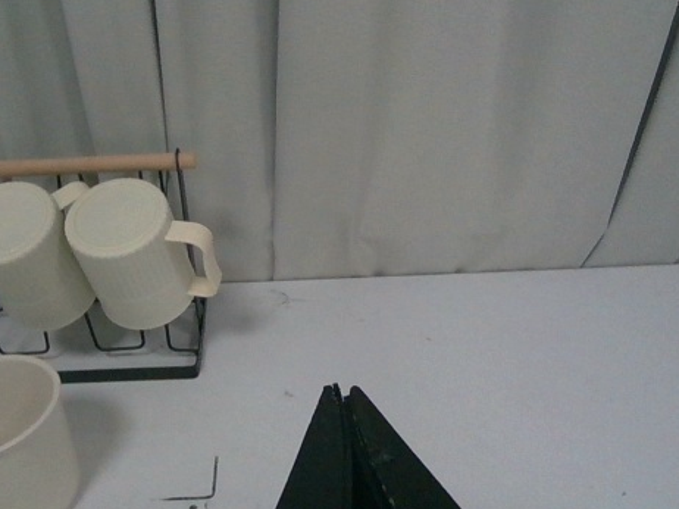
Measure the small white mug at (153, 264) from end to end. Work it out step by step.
Physical span ≈ 11.6 cm
Endpoints: (110, 182), (179, 313)
Span in the image = sqrt((179 - 110)^2 + (313 - 182)^2) = 148 px
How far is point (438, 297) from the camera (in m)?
0.604
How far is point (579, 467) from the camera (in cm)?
41.4
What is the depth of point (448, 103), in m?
0.511
